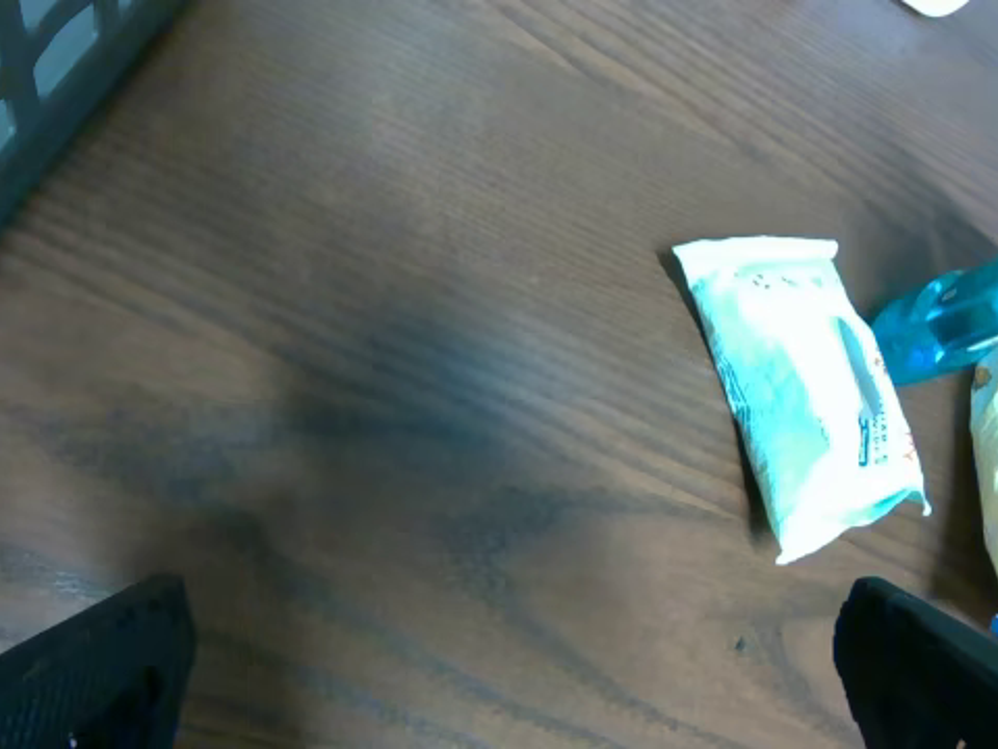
### lateral delta fingertips to the white wipes pack at x=803, y=373
right 10.4 centimeters

### How far does the hand need to go straight ahead to be even with the white wipes pack at x=803, y=373?
14.3 centimeters

